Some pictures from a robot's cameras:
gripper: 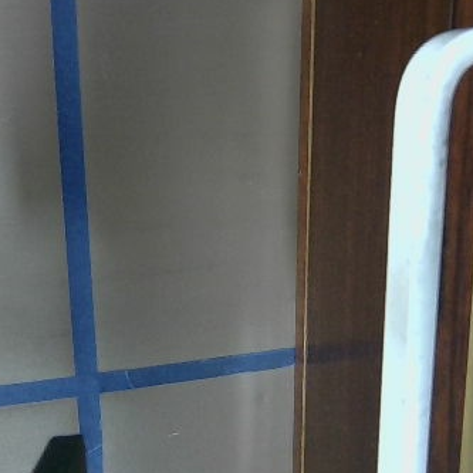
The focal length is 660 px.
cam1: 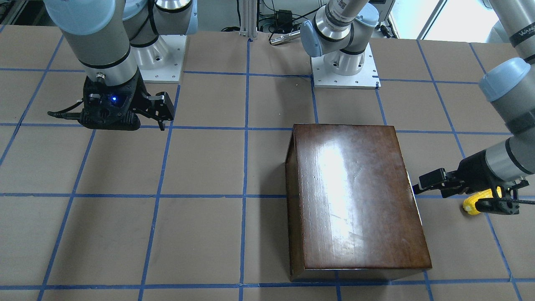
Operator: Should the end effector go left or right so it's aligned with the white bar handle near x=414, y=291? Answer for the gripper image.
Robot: right
